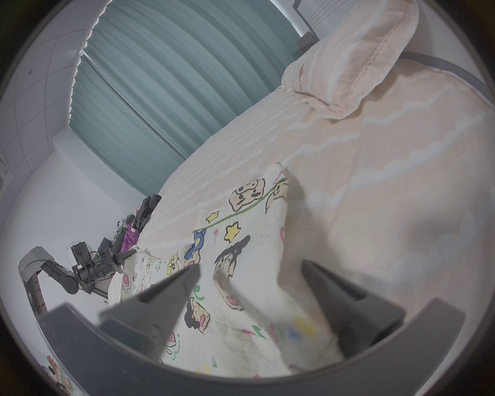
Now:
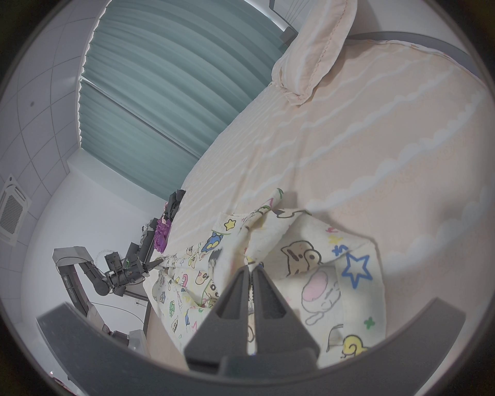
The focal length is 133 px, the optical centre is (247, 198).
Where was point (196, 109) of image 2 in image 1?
[191, 105]
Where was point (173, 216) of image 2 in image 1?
[142, 227]
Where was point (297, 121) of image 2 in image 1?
[337, 150]
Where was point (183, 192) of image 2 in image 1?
[159, 198]
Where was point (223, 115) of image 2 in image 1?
[220, 115]
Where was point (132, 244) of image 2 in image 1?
[105, 239]
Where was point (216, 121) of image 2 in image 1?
[212, 121]
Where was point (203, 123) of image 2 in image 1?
[196, 121]
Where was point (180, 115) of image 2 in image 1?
[173, 108]
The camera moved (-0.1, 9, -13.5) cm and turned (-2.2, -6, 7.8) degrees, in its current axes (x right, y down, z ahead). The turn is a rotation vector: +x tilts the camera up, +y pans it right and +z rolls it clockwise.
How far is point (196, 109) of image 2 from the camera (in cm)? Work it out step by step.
Match in image 1: (191, 105)
Lens distortion: too large to triangulate
Depth ~ 129.9 cm
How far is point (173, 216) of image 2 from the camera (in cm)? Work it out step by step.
Match in image 1: (142, 227)
Lens distortion: too large to triangulate
Depth ~ 83.3 cm
